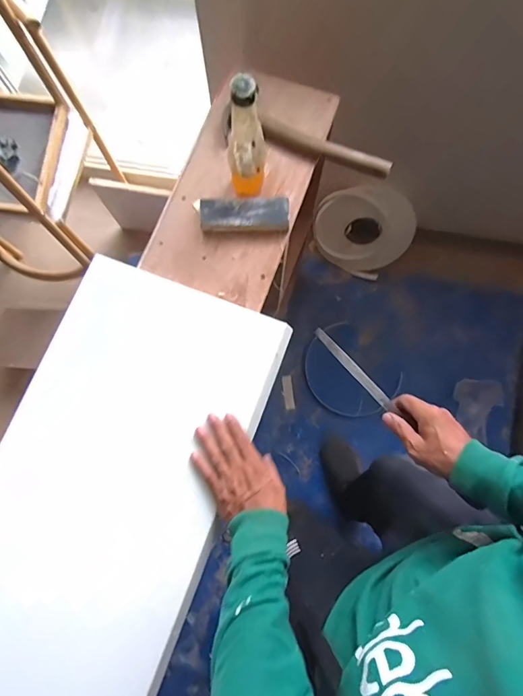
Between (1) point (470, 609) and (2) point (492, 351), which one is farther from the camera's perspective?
(2) point (492, 351)

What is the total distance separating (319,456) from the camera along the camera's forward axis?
1350 mm

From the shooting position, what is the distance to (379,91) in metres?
1.294

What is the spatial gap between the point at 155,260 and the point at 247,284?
0.493ft

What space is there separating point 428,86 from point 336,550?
130.4 centimetres

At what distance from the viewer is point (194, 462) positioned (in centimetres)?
54.0

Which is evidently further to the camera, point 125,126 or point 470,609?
point 125,126

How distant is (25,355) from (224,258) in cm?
108.0

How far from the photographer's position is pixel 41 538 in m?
0.822

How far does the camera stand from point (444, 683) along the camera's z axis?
0.269m

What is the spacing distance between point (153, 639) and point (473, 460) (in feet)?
3.029

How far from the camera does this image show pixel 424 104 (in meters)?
1.253

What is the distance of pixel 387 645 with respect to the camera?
32.9cm

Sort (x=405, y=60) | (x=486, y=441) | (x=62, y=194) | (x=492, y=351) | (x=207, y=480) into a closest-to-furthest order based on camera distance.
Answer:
1. (x=207, y=480)
2. (x=62, y=194)
3. (x=405, y=60)
4. (x=486, y=441)
5. (x=492, y=351)

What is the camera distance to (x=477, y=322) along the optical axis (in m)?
1.463

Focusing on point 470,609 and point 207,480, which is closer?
point 470,609

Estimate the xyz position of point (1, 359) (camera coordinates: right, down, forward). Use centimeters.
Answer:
(-87.9, 3.8, 134.4)

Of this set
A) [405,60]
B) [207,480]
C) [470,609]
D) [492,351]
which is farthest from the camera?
[492,351]

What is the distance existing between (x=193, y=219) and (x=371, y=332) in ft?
3.411

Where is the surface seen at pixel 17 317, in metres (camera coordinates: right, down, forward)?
(-0.822, -0.103, 1.341)

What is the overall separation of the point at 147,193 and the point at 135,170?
334mm

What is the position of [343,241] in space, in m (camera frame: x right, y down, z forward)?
(0.289, -0.375, 1.406)

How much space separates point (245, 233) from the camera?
63.3cm
